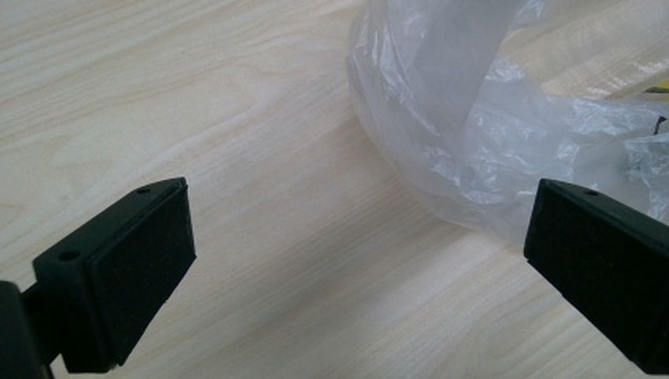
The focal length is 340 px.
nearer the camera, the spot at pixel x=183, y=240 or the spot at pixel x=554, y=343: The spot at pixel x=183, y=240
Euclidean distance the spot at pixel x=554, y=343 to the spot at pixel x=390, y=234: 4in
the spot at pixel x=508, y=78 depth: 7in
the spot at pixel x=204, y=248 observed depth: 6in
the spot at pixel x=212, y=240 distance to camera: 6in
